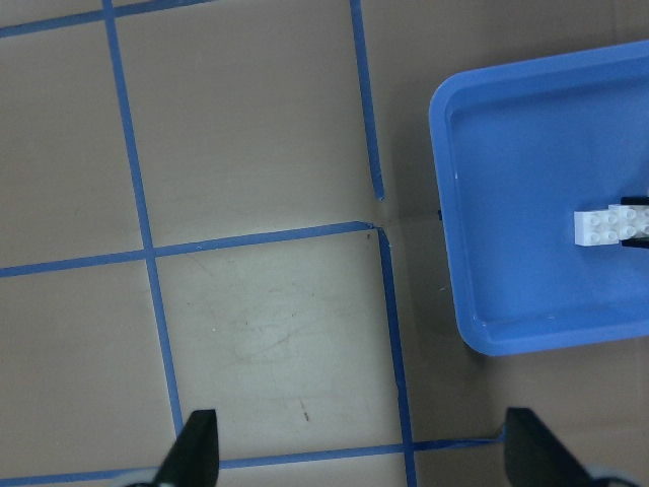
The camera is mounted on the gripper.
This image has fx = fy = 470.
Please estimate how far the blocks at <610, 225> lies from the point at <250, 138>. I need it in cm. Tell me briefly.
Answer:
Close to 35.2 centimetres.
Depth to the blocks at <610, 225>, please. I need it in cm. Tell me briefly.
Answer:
Somewhere near 43.7 centimetres.
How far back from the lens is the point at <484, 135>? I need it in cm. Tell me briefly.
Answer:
The point at <484, 135> sits about 45.3 centimetres away.
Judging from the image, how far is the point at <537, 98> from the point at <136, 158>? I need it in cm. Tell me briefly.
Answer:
The distance is about 39.8 centimetres.
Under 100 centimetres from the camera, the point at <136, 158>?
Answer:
Yes.
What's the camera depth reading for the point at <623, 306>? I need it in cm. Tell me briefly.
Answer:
I'd say 46.1 centimetres.
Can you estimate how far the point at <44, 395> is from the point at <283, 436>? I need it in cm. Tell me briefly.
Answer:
I get 26.5 centimetres.
